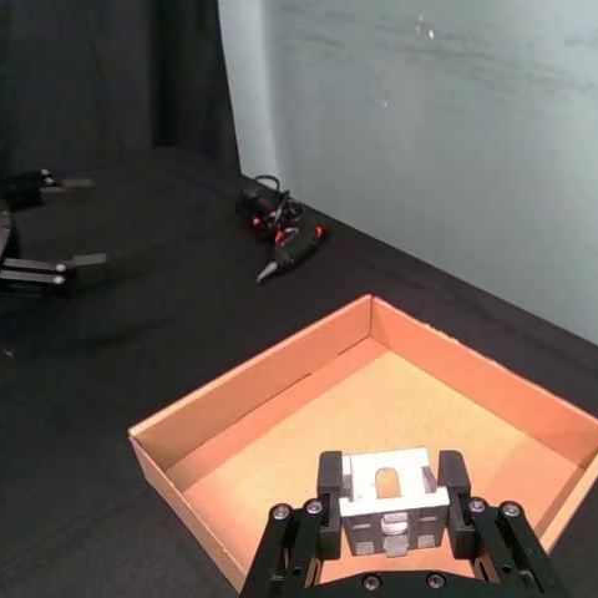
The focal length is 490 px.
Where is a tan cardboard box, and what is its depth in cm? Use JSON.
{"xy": [368, 380], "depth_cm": 36.8}
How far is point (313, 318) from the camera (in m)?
0.432
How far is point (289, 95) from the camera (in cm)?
100.8
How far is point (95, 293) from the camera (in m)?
0.449
